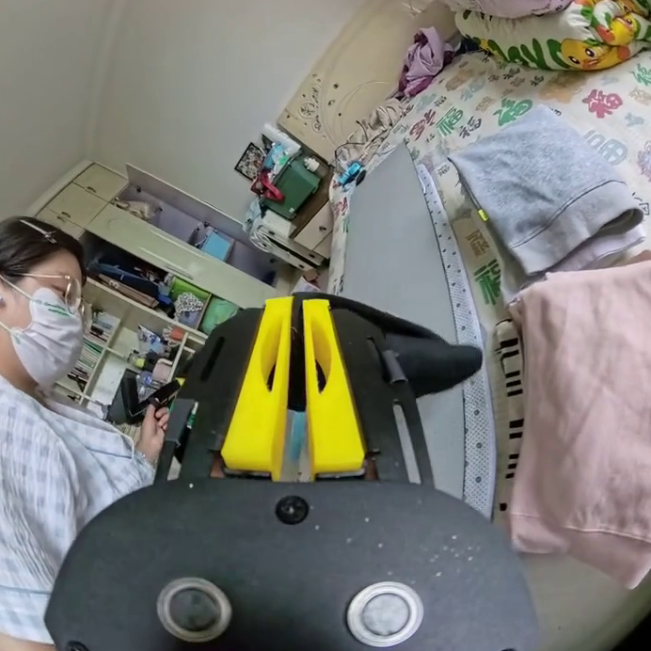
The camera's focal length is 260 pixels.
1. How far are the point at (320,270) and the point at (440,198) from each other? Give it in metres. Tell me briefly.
Roughly 1.53 metres.
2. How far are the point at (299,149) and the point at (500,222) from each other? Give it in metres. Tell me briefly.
Roughly 1.86 metres.
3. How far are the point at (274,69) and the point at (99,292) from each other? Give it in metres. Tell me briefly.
Roughly 2.26 metres.
